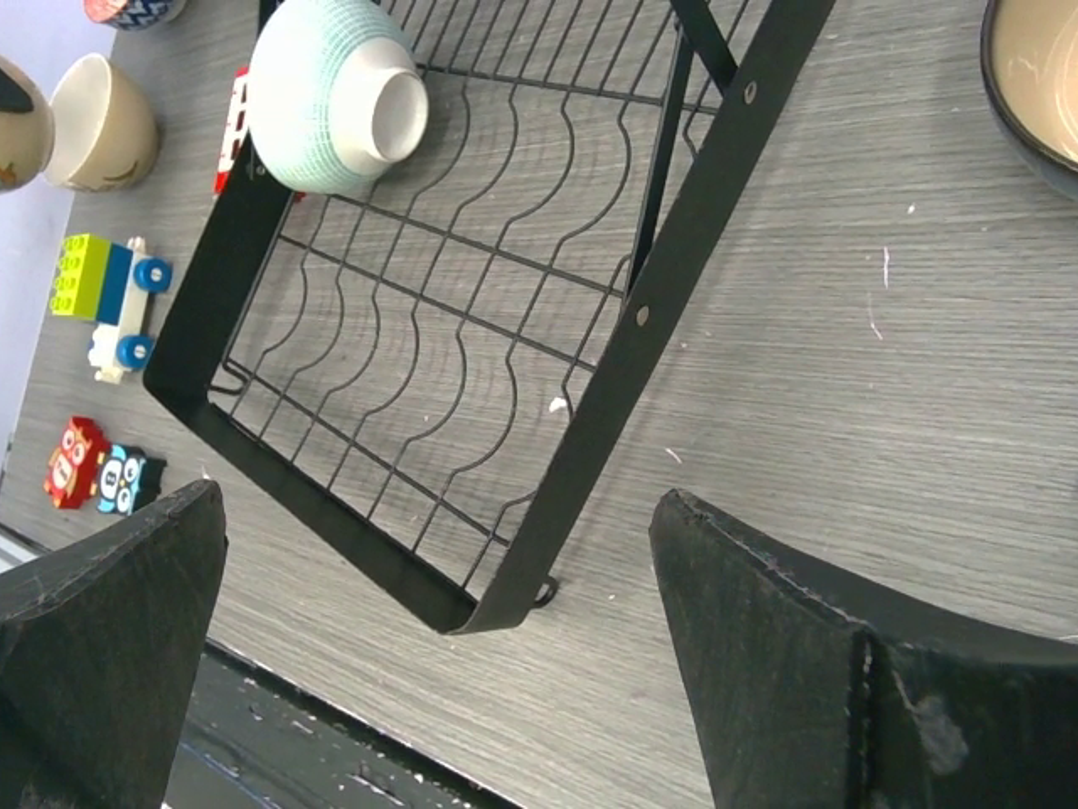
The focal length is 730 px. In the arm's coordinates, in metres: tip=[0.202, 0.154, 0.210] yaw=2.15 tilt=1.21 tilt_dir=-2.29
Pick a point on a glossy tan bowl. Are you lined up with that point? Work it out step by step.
Glossy tan bowl: at (1077, 54)
Where the gripper would land, going straight down: (720, 551)
Gap right in the image: about 0.140 m
Gap up in the image: about 0.151 m
Image right, in the arm's axes = (cos(yaw), sin(yaw)) = (cos(2.15), sin(2.15)) = (-0.547, 0.837)
Image up, in the arm's axes = (-sin(yaw), cos(yaw)) = (-0.837, -0.547)
Move = gap right * image right + gap up * image up = 0.140 * (-0.547, 0.837) + 0.151 * (-0.837, -0.547) = (-0.203, 0.035) m
Target = tip + move = (0.202, 0.154) + (-0.203, 0.035) = (-0.001, 0.189) m
Length of the move = sqrt((-0.203)^2 + 0.035^2) = 0.206 m
Lined up (within 0.02 m)? 0.206 >= 0.02, so no
